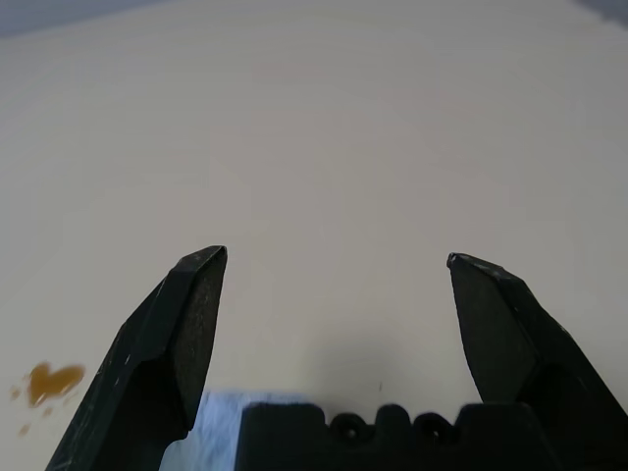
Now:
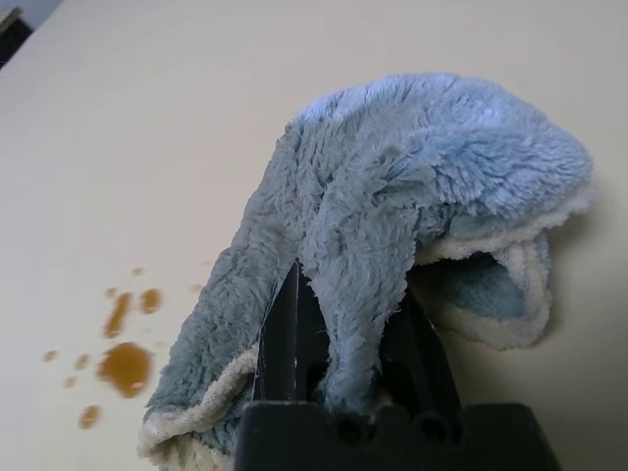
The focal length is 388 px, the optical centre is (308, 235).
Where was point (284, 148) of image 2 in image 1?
out of view
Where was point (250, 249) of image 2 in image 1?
out of view
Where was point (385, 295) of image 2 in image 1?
out of view
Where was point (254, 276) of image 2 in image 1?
out of view
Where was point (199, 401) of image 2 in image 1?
out of view
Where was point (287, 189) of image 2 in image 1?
out of view
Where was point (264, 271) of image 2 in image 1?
out of view
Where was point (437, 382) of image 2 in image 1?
on the gripper
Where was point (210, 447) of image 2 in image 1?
out of view
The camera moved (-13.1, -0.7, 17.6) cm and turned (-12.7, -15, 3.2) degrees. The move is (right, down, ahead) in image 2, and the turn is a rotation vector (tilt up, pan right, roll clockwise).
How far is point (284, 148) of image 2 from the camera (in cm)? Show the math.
Same point in image 1: out of view, so can't triangulate
Estimated depth ≈ 12.0 cm
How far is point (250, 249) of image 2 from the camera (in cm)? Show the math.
Same point in image 1: out of view, so can't triangulate
Estimated depth ≈ 11.4 cm
